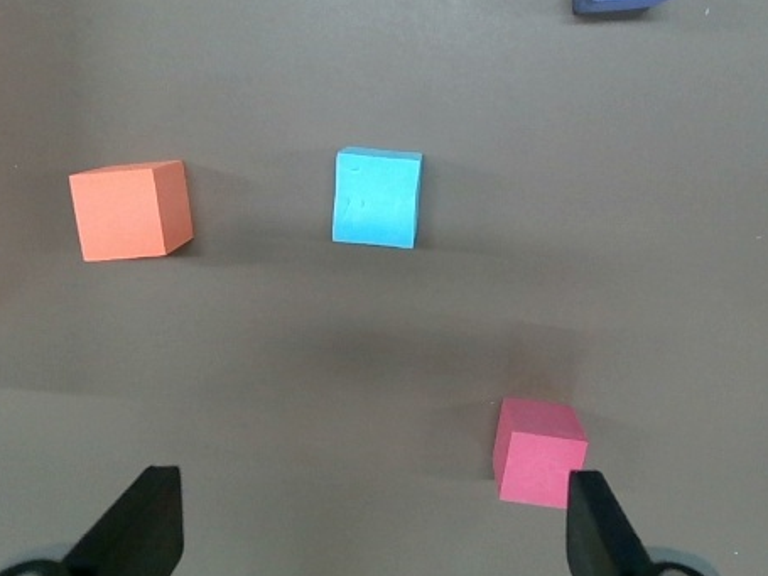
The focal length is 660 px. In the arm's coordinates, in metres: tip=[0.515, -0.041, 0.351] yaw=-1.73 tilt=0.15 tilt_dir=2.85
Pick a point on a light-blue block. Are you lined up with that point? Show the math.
Light-blue block: at (377, 183)
Going straight down, the gripper lands at: (411, 227)
Offset right in the image: about -0.022 m
Offset up in the image: about 0.031 m
Image right, in the arm's axes = (cos(yaw), sin(yaw)) = (cos(-1.73), sin(-1.73)) = (-0.159, -0.987)
Image up, in the arm's axes = (-sin(yaw), cos(yaw)) = (0.987, -0.159)
Move = offset right * image right + offset up * image up = -0.022 * (-0.159, -0.987) + 0.031 * (0.987, -0.159) = (0.034, 0.017) m
Goal = tip + move = (0.515, -0.041) + (0.034, 0.017) = (0.549, -0.024) m
Distance to move = sqrt(0.034^2 + 0.017^2) = 0.038 m
Lined up (within 0.02 m)? 0.038 >= 0.02, so no
